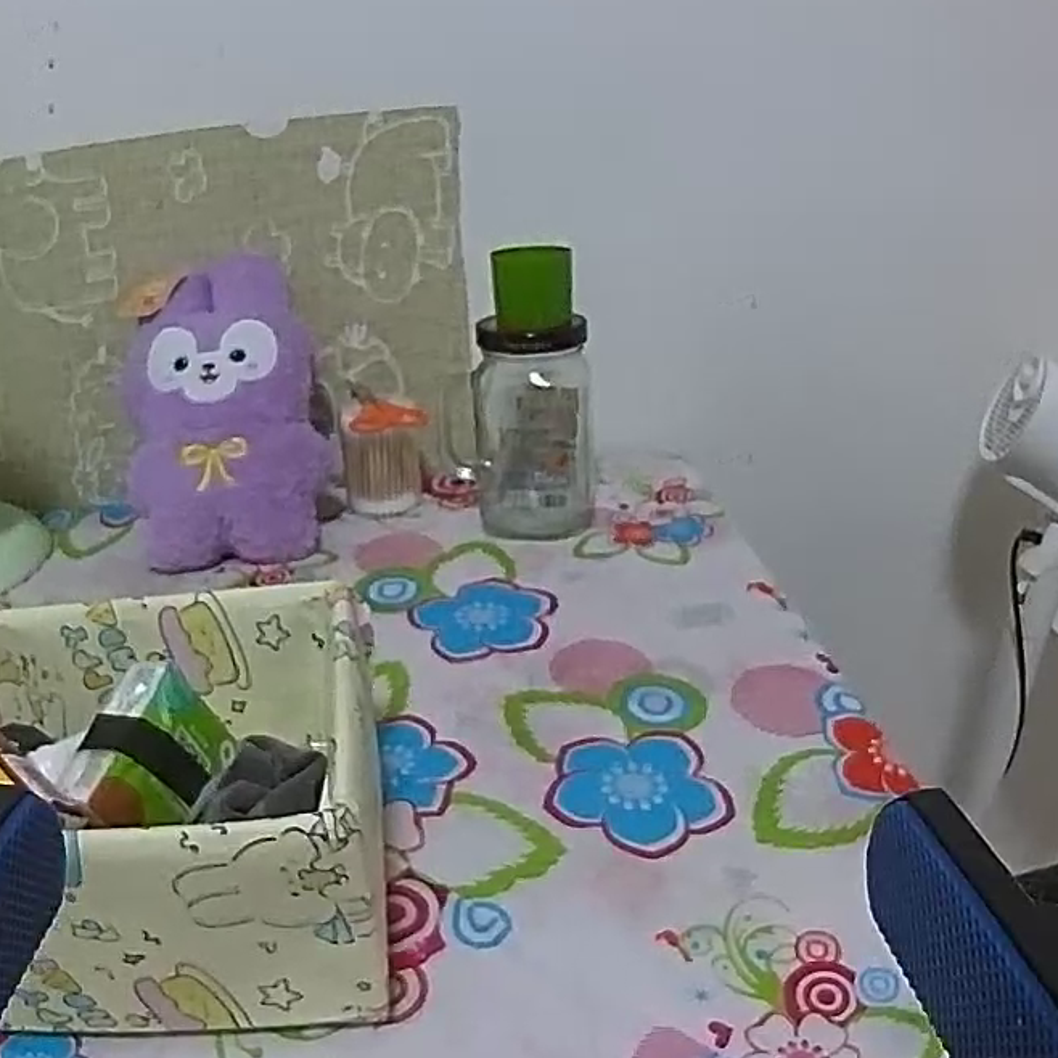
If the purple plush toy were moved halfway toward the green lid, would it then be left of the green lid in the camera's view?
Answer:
yes
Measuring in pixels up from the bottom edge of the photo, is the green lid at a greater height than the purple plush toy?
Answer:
yes
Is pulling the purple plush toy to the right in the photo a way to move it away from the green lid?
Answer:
no
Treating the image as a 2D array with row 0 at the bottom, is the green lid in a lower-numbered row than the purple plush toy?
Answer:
no
